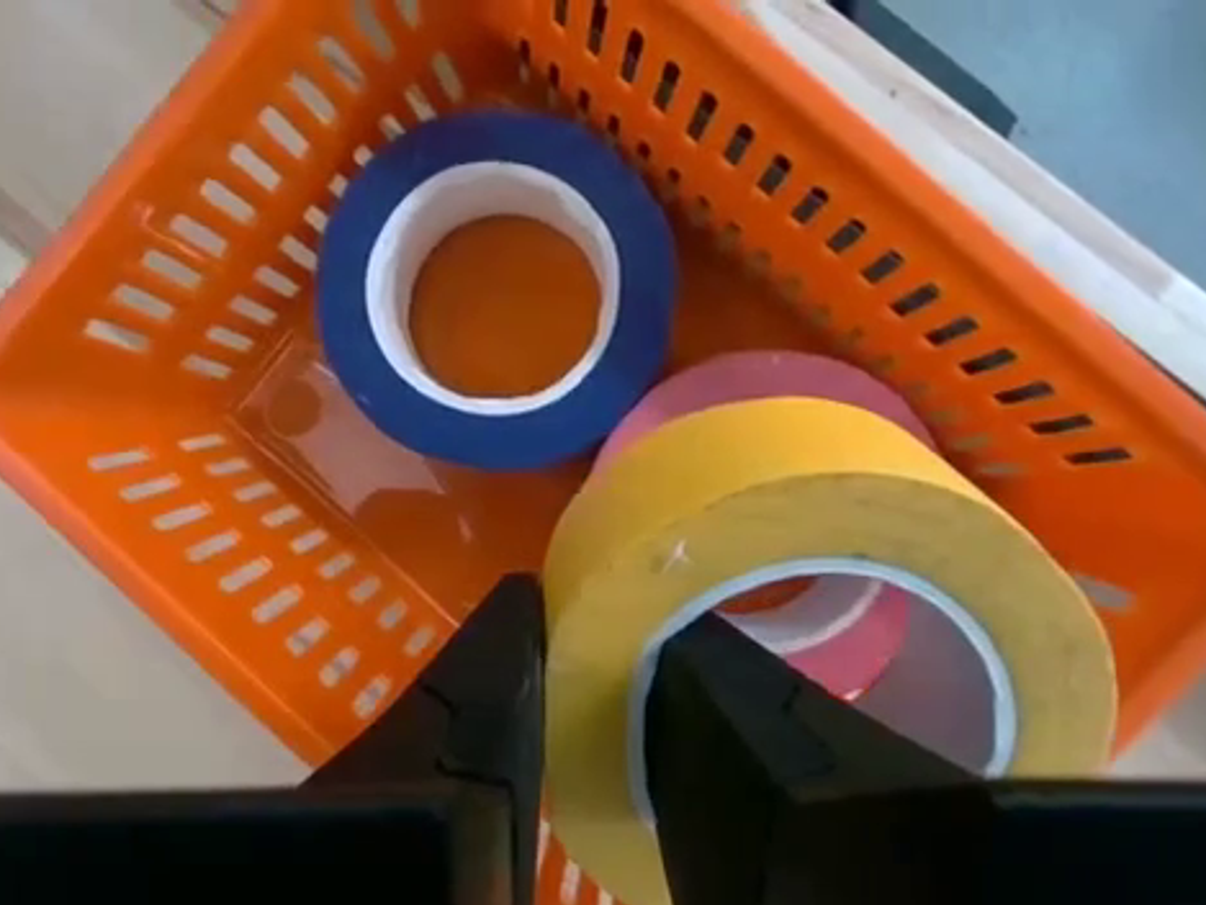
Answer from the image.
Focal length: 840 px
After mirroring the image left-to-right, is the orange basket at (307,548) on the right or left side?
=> right
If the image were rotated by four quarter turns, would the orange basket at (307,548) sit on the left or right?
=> left
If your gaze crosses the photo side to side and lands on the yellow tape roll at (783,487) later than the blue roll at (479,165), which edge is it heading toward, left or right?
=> right
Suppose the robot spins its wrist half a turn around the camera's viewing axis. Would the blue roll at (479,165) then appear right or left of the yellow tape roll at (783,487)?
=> right
